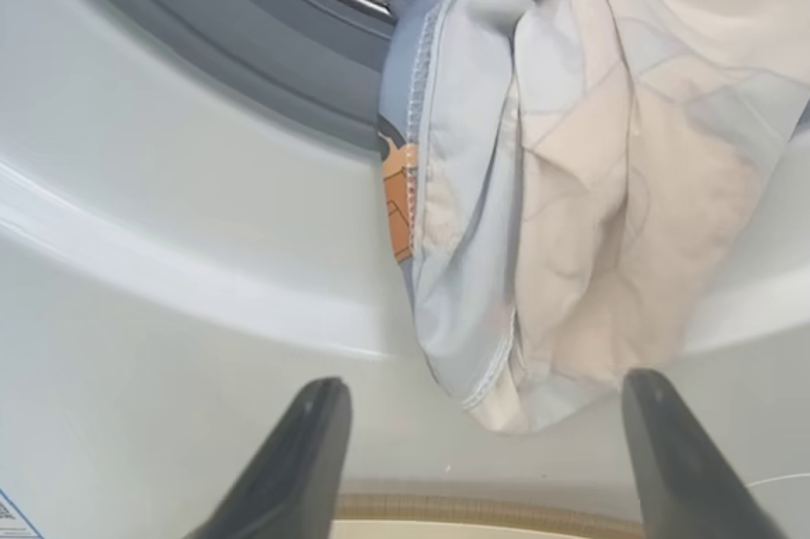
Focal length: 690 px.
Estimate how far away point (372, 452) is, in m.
0.297
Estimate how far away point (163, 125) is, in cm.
19.4
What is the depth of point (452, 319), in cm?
20.1
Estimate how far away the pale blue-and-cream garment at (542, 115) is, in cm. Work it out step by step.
Physical size ≈ 11.9 cm
Opposite edges: (395, 33), (744, 227)
Size in pixels = sqrt((744 - 395)^2 + (227 - 33)^2) = 399 px
Distance from the camera = focal length * physical size / size in pixels = 690 * 11.9 / 399 = 20.6 cm
